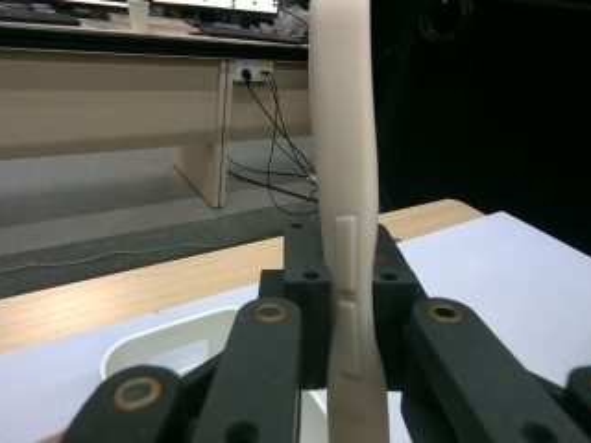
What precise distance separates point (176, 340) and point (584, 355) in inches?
16.28

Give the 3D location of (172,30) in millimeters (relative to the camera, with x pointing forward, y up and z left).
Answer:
(1393, 667, 428)

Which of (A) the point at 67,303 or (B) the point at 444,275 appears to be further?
(B) the point at 444,275

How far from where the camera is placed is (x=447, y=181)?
1402 millimetres

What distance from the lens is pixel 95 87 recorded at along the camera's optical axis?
1.338 metres

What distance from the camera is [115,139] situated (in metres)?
1.468

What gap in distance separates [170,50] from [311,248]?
1351 mm

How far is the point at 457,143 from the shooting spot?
4.400ft

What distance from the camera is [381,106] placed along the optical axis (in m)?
1.481

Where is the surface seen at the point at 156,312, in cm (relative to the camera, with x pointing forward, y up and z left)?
(37.8, -8.6, 13.1)

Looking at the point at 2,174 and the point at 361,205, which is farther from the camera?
the point at 2,174

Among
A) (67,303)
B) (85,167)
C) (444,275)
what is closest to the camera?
(67,303)

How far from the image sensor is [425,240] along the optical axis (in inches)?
22.30

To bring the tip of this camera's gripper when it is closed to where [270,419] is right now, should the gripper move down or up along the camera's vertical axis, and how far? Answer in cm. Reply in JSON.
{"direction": "down", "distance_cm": 1.7}

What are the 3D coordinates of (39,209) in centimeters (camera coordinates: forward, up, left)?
(166.3, 5.0, 106.3)

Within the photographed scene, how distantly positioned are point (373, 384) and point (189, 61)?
5.098 feet

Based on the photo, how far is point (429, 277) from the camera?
490 mm

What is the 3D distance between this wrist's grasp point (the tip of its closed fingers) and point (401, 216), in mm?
578

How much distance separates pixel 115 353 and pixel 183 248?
4.538 ft

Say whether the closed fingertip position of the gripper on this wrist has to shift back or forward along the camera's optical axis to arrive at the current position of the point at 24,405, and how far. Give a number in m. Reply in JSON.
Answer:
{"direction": "forward", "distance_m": 0.171}

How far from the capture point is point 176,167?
7.054 ft

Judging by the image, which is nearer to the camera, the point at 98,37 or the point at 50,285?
the point at 98,37

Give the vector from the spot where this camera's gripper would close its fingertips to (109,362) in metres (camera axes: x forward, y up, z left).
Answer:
(0.104, -0.069, 0.111)

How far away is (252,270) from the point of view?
48.8 centimetres

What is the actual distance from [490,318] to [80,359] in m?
0.407

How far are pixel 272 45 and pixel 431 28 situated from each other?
564 mm

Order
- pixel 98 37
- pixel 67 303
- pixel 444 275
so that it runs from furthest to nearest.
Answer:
pixel 98 37, pixel 444 275, pixel 67 303
